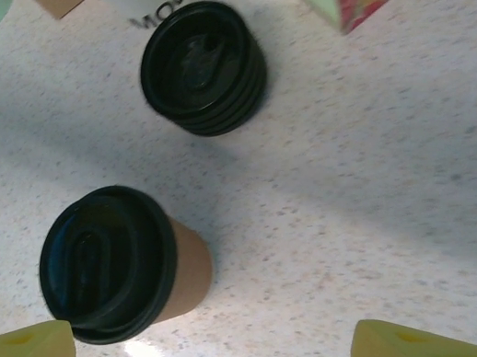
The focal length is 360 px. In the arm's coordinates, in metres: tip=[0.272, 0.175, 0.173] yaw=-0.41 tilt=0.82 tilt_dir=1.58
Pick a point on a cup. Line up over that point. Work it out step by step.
Cup: at (120, 261)
Where the gripper would land: (310, 318)
Error right in the picture ~ -0.078 m
Error up in the picture ~ 0.031 m
Picture right, in the arm's axes = (cos(yaw), sin(yaw)) = (cos(-0.41), sin(-0.41)) = (0.917, -0.399)
Picture up, in the arm's axes = (-sin(yaw), cos(yaw)) = (0.399, 0.917)
Move = error right * picture right + error up * picture up = -0.078 * (0.917, -0.399) + 0.031 * (0.399, 0.917) = (-0.059, 0.060) m
Target = tip + move = (0.272, 0.175) + (-0.059, 0.060) = (0.213, 0.235) m
Distance to move = sqrt((-0.059)**2 + 0.060**2) = 0.084 m
Lined up already (within 0.02 m)? 0.084 >= 0.02, so no
